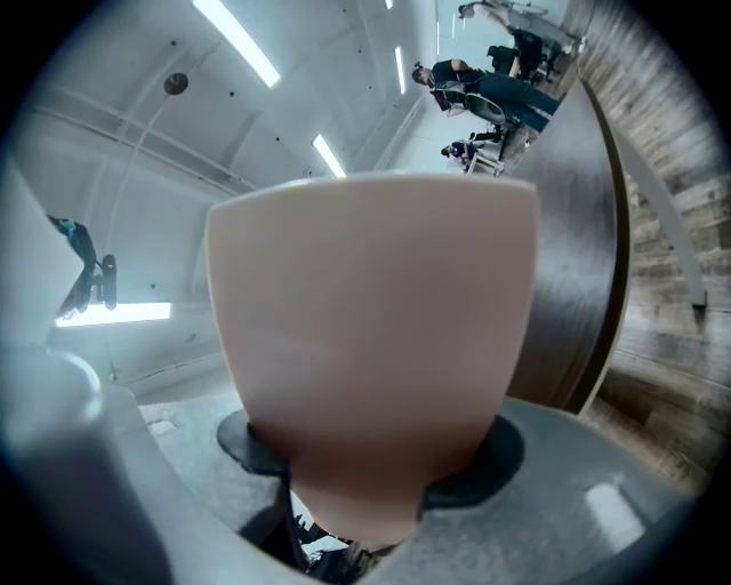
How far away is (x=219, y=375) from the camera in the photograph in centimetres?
239.1

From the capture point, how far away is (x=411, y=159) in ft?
12.462

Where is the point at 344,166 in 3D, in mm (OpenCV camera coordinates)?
(-543, -3303, 3874)

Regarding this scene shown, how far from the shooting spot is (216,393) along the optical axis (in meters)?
2.041

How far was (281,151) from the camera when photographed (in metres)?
2.280

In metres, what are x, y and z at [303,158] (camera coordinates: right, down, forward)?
(-1.204, -2.626, 2.743)

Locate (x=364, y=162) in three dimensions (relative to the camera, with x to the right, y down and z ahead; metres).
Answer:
(-0.009, -3.425, 3.895)

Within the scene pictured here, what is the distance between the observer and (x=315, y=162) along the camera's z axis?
306.6 centimetres

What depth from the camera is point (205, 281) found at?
2.050 m

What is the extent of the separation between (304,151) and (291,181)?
0.644 metres

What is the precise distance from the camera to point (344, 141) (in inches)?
131.82

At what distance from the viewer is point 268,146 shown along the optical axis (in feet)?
6.705

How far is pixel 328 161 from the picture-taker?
2.357 meters

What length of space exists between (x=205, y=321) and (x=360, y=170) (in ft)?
15.544

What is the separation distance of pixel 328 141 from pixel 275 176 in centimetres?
156.1
